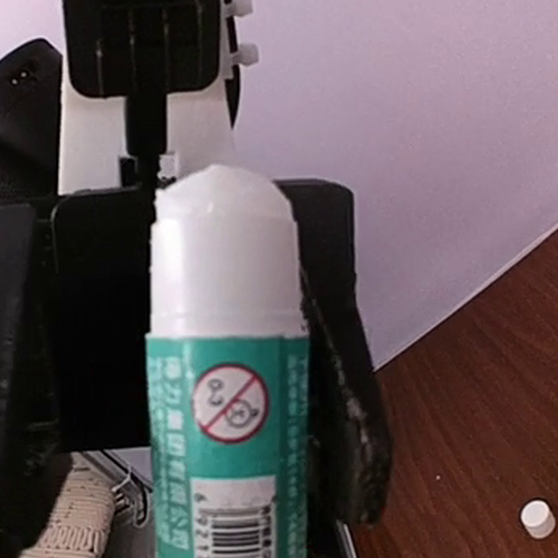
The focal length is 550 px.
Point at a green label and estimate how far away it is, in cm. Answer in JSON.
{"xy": [225, 397], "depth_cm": 6.9}
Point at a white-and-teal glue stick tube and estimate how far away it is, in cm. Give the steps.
Pixel: (230, 355)
Edges: (152, 426), (306, 426)
Apparent size = 306 - 152 = 154 px
Physical size ≈ 2.1 cm
Distance = focal length · physical size / apparent size = 550 · 2.1 / 154 = 7.5 cm
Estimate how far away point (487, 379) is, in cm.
51.9
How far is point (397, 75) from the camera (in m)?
0.576
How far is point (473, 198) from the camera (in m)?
0.637
